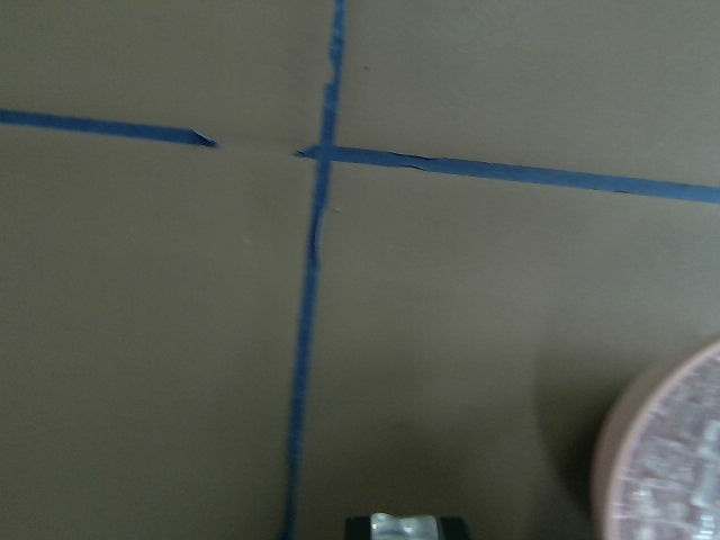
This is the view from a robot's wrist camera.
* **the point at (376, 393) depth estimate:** 35.0 centimetres.
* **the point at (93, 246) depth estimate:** 37.5 centimetres.
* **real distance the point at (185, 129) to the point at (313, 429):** 22.7 centimetres.
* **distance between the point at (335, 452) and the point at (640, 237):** 24.4 centimetres.
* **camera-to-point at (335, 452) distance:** 35.3 centimetres.
